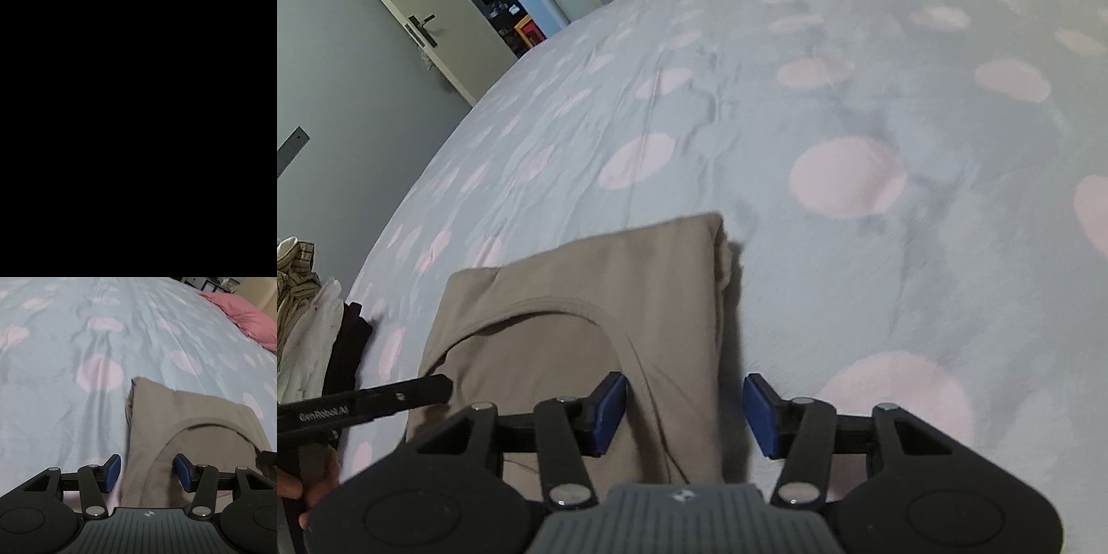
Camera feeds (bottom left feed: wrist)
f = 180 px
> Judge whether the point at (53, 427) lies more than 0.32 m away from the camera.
No
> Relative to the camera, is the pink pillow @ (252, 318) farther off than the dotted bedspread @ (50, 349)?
Yes
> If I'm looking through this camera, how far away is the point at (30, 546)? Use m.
0.036 m or so.
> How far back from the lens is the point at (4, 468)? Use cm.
Roughly 13.2 cm from the viewpoint.
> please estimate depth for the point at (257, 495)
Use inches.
2.3 in or so.
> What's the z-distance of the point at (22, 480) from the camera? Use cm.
About 13.3 cm from the camera.
